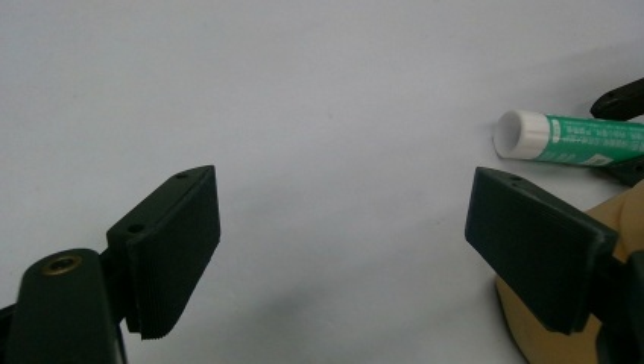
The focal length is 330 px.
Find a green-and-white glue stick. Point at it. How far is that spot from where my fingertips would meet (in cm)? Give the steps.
Where the fingertips would meet: at (351, 187), depth: about 11.2 cm
Green-and-white glue stick: at (538, 137), depth: about 16.5 cm
Ahead = object depth - fingertip depth = 16.5 - 11.2 = 5.3 cm
Right of the fingertips: about 10.0 cm
Down from the fingertips: about -2.5 cm
Straight-line distance = sqrt(ahead^2 + right^2 + down^2) = sqrt(5.3^2 + 10.0^2 + (-2.5)^2) = 11.6 cm
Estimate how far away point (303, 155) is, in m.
0.169
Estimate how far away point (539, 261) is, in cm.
7.8
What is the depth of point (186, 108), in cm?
17.5
